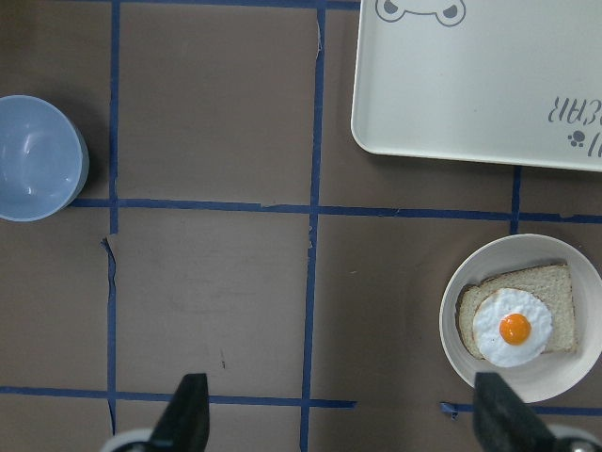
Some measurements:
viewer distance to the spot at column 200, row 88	51.2 centimetres
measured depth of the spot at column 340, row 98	51.3 centimetres
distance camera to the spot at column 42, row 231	52.4 centimetres
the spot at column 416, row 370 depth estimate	53.5 centimetres
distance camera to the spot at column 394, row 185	52.0 centimetres
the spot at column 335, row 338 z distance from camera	53.3 centimetres
